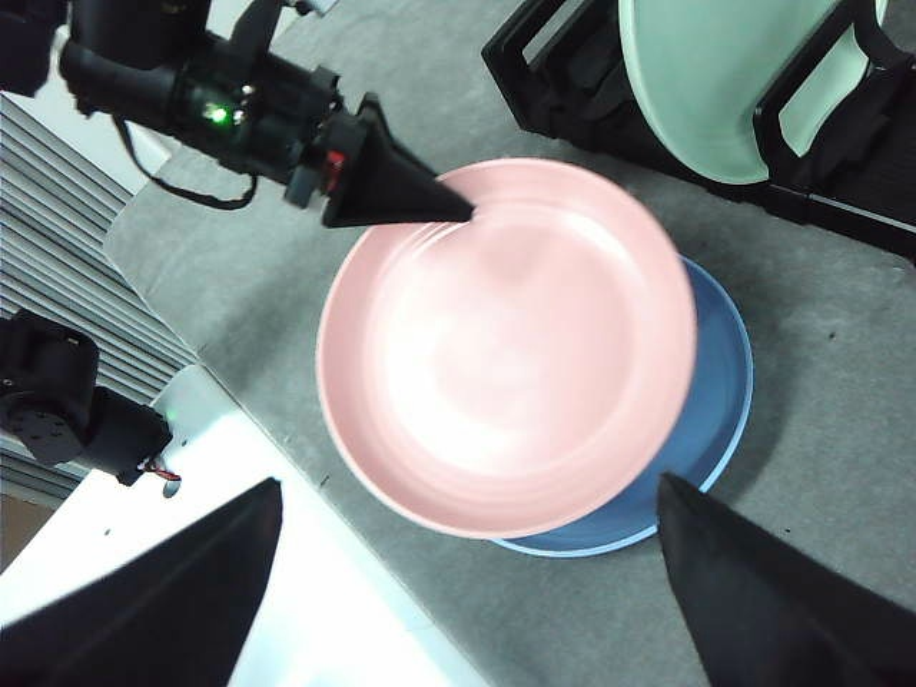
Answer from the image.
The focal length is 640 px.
Right or left: which way would the blue plate at column 697, row 450 need to move to be horizontally centred in the frame? Format: JSON Answer: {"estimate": "left"}
Quick one: left or right to back the gripper off from the pink plate at column 504, row 364? Format: JSON Answer: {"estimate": "left"}
Would a 40cm advance of the gripper push its fingertips past the spot where they're even with the pink plate at column 504, row 364? Format: JSON Answer: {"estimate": true}
